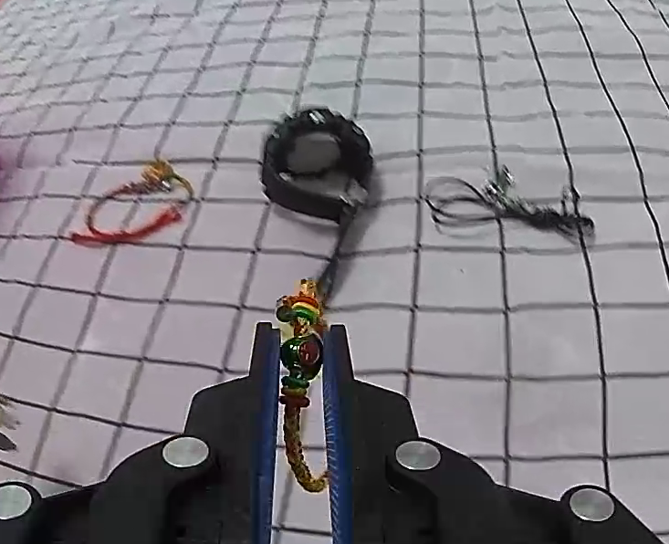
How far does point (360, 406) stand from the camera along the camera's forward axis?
0.302ft

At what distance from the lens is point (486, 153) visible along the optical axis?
0.339 m

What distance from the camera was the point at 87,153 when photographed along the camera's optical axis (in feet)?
1.308

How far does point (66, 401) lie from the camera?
0.278 metres

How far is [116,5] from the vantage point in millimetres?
583

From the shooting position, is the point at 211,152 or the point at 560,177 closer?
the point at 560,177

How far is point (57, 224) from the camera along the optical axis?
35.6 cm

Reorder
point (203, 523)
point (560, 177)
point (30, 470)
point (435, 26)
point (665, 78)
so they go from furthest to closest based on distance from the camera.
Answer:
point (435, 26) > point (665, 78) > point (560, 177) > point (30, 470) > point (203, 523)

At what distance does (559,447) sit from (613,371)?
0.047m

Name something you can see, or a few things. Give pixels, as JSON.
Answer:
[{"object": "gold braided cord bracelet", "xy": [302, 358]}]

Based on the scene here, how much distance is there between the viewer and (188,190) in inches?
14.26

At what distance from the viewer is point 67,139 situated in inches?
16.45

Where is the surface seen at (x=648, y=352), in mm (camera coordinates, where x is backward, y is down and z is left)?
(-243, 43, -154)

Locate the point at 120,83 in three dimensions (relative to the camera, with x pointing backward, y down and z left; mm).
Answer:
(-457, -167, 192)

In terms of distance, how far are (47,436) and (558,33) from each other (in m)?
0.471

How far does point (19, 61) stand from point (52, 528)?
2.095ft

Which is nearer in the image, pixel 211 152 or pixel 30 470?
pixel 30 470

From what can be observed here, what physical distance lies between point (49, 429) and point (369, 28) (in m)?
0.398
